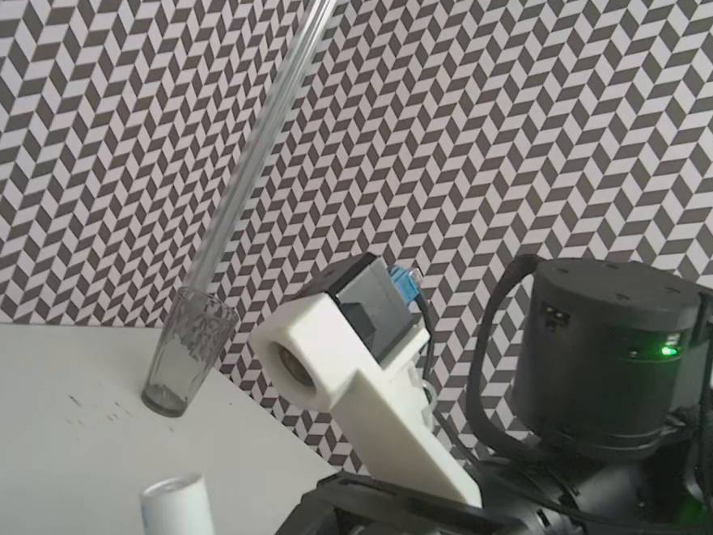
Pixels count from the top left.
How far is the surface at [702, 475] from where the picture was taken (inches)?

9.4 in

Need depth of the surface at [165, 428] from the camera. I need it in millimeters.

640 mm

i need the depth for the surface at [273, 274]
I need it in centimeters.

91.5 cm

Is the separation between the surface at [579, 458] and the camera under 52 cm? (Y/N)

Y

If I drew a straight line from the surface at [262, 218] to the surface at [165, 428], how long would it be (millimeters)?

397 mm

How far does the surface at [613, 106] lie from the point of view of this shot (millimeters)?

747 mm

